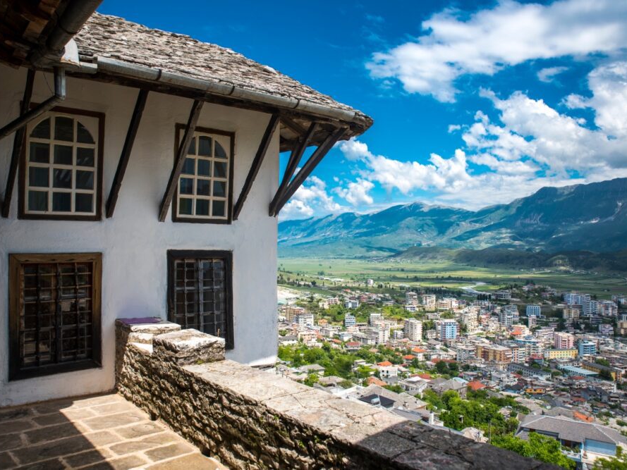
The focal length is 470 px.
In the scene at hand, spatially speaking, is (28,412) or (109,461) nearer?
(109,461)

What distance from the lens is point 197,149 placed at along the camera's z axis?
7591mm

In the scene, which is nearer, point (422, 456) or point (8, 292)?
point (422, 456)

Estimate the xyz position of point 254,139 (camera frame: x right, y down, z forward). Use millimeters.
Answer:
(-1000, -1628, 8112)

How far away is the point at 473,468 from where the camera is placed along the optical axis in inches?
95.3

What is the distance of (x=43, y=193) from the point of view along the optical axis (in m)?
6.28

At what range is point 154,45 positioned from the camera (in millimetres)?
7049

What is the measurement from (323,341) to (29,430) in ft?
169

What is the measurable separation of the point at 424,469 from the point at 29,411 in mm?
5118

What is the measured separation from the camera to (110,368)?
6573 millimetres

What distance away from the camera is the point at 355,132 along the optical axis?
8028 millimetres

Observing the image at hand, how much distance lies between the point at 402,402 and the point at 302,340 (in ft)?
73.1

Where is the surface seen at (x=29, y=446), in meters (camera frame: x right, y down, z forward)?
(-2.65, 1.97, 4.46)

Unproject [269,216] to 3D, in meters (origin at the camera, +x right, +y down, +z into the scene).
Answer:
(-0.79, -0.33, 8.48)

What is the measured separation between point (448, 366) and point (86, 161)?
5322 cm

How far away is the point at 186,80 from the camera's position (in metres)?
5.72

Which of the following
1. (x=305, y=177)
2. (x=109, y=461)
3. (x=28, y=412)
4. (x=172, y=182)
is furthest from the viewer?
(x=305, y=177)

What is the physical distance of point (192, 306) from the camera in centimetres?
749

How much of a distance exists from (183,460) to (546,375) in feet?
195

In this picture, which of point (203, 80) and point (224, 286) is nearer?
point (203, 80)

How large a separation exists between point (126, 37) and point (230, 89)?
7.14 feet

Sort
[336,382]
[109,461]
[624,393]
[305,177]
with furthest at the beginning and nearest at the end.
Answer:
[624,393] > [336,382] > [305,177] > [109,461]

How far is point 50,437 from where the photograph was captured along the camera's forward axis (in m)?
4.72
